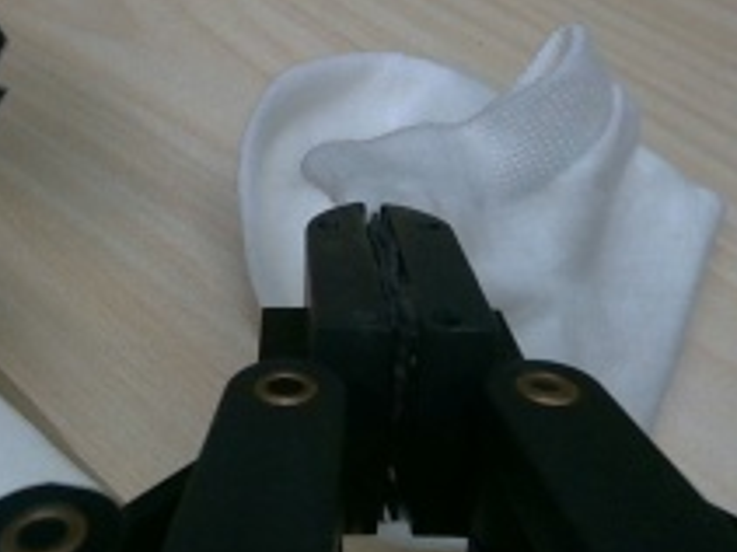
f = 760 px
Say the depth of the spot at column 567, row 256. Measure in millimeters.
146 millimeters
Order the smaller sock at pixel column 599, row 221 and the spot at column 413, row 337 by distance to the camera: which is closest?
the spot at column 413, row 337
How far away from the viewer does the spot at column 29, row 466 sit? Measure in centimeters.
14.2 centimeters
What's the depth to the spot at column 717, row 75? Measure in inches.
7.6 inches
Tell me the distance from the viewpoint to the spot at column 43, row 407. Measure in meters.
0.153 meters
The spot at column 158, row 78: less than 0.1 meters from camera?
no
